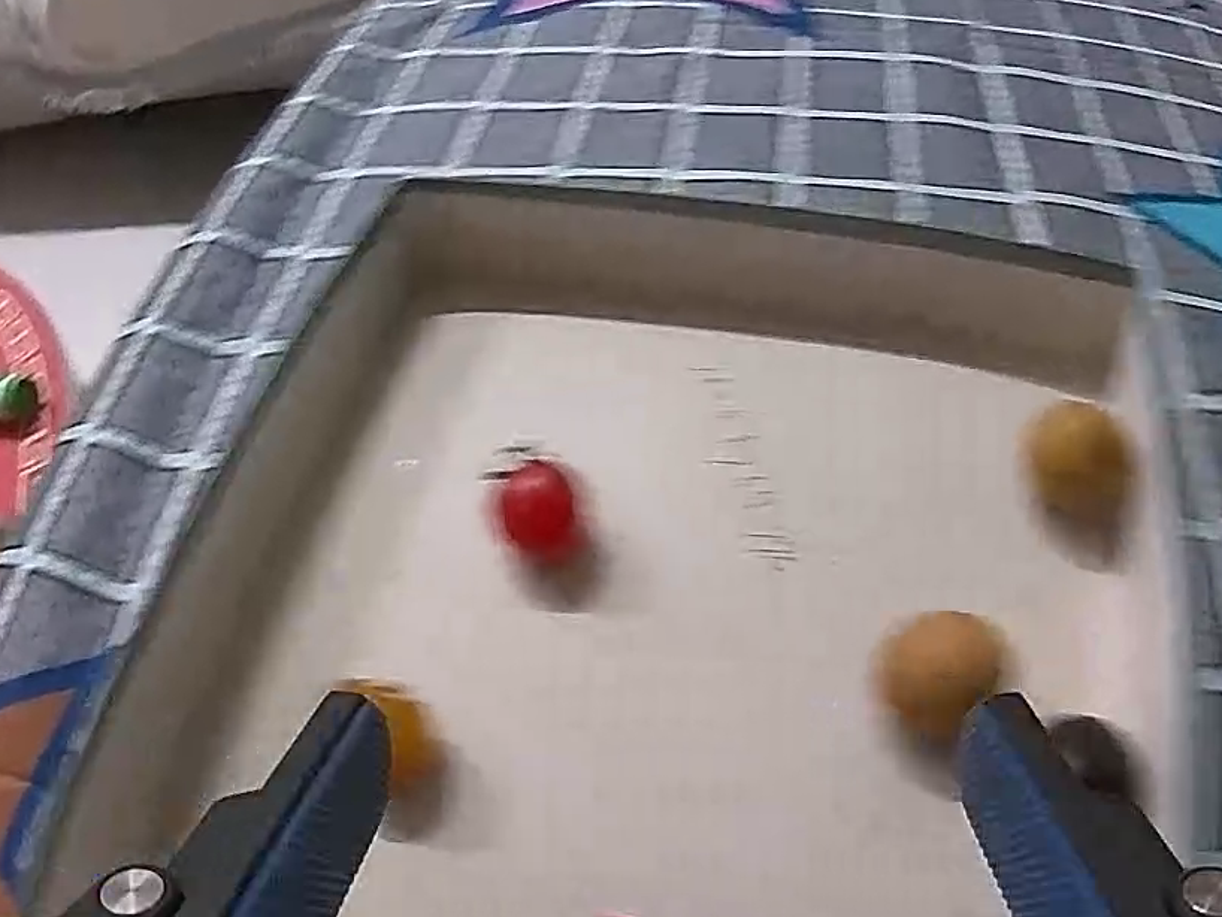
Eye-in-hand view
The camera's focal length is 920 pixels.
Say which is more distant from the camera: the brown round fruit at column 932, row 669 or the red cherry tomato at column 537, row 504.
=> I think the red cherry tomato.
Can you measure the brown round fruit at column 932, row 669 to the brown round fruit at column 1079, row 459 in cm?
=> Around 6.6 cm.
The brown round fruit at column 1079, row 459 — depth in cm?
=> Roughly 19.6 cm.
